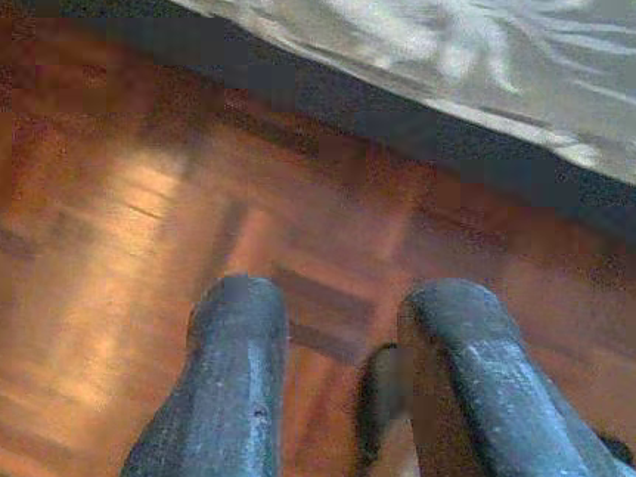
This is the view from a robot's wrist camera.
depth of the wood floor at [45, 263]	64.4 centimetres
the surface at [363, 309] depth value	66.8 centimetres
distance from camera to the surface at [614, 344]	70.4 centimetres
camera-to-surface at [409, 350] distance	9.9 centimetres
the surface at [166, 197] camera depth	66.2 centimetres
